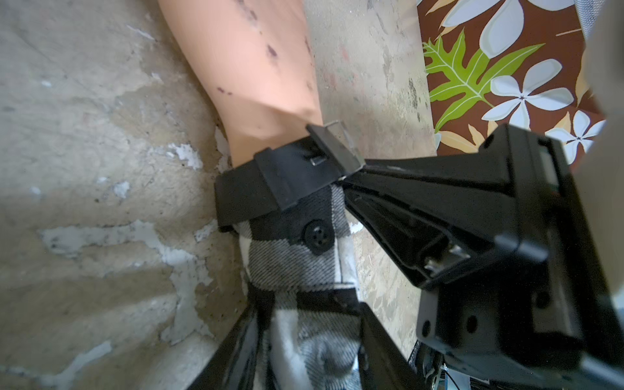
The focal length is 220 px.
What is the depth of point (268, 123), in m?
0.097
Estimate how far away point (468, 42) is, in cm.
55.9
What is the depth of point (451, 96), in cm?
59.2
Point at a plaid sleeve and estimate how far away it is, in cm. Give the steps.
Pixel: (302, 285)
Edges: (250, 297), (357, 285)
Size in the image = √((357 - 250)² + (297 - 285)²) = 108 px
Actual size ≈ 4.3 cm
Depth = focal length × actual size / size in the image = 220 × 4.3 / 108 = 8.8 cm
